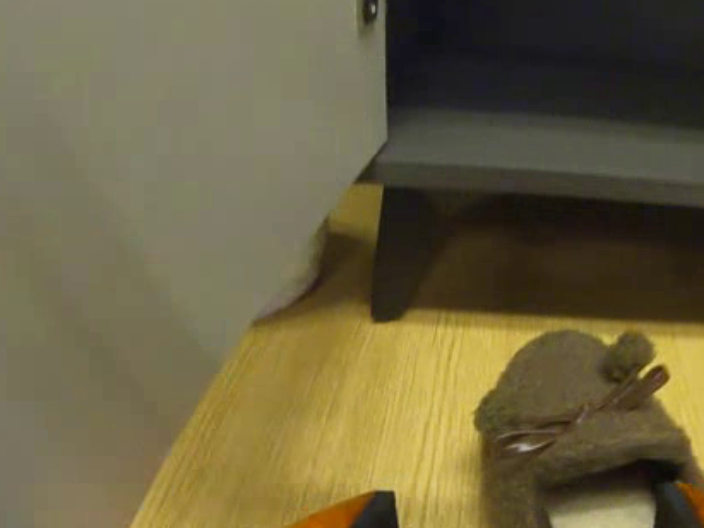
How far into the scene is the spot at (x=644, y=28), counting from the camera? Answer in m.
0.533

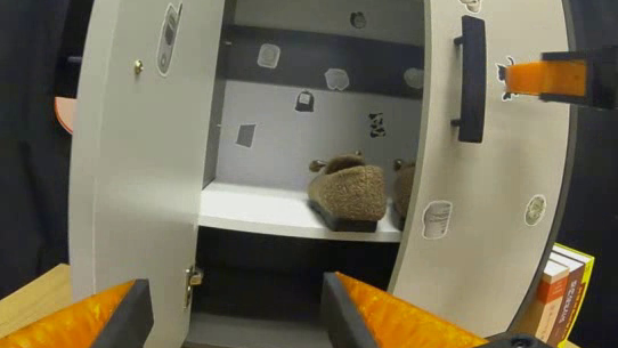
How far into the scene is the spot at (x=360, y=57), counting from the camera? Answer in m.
0.764

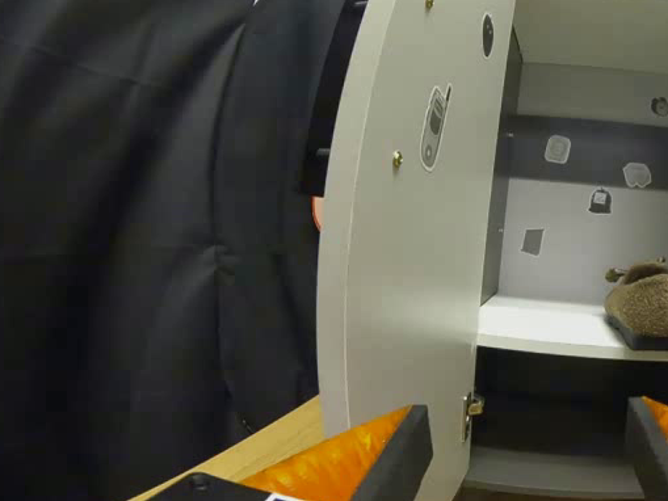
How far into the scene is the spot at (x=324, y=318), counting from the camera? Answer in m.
0.204

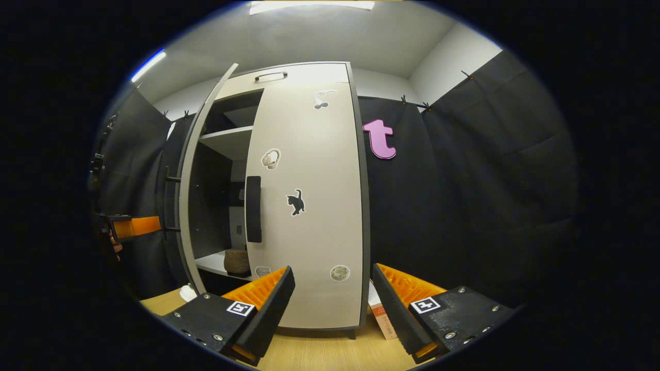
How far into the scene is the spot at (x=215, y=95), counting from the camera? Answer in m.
0.386

